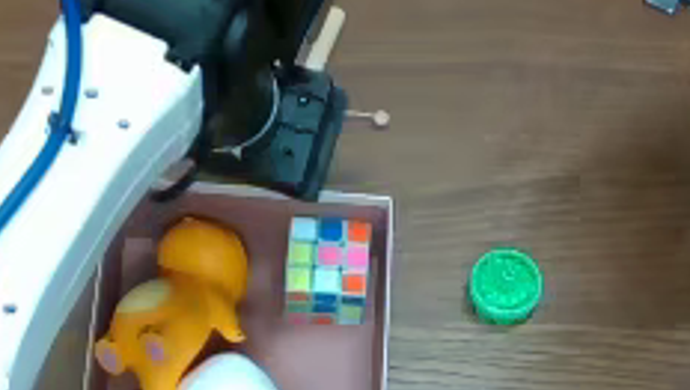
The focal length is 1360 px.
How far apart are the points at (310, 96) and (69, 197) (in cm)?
25.4
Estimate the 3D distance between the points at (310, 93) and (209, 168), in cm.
6.9
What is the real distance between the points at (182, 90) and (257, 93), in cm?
13.7
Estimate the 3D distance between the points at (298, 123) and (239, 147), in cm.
3.8
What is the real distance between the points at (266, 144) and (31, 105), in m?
0.224
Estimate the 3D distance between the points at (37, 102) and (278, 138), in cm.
22.5
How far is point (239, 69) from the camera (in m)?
0.593
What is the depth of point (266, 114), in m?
0.715
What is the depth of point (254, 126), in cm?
71.1
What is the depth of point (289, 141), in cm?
74.1
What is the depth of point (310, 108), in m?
0.741
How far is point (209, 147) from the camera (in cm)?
72.6
